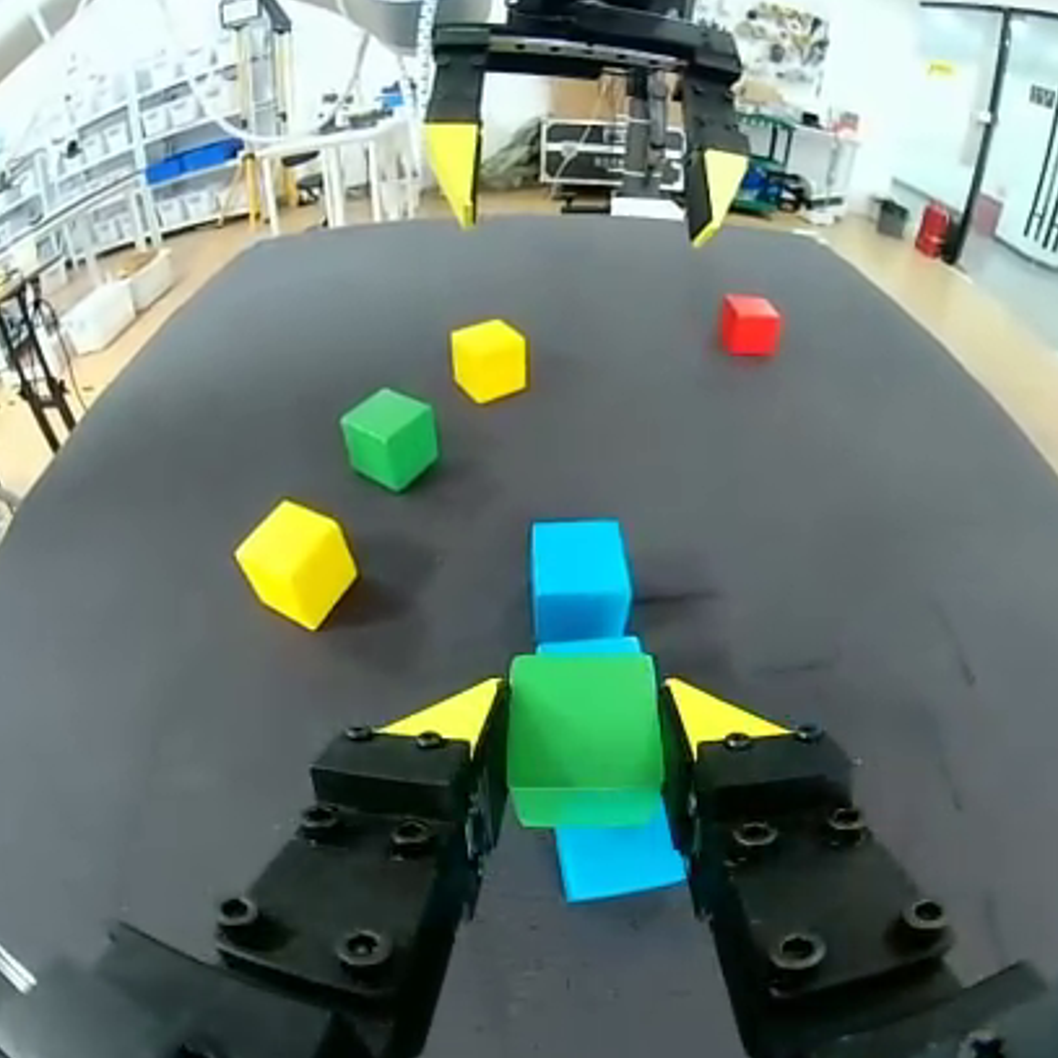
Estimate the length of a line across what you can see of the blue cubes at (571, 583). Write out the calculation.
True span ≈ 3.1 cm
Edge pixels: (530, 587), (629, 579)
Span in the image = √((629 - 530)² + (587 - 579)²) = 99 px
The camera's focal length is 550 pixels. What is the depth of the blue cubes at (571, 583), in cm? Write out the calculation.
Depth = focal length × true span / span in the image = 550 × 3.1 / 99 = 17.2 cm
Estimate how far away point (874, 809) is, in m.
0.141
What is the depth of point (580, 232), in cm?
50.4
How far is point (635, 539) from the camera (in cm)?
22.3
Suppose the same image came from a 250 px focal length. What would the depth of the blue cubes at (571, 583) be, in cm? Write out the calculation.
Depth = focal length × true span / span in the image = 250 × 3.1 / 99 = 7.8 cm
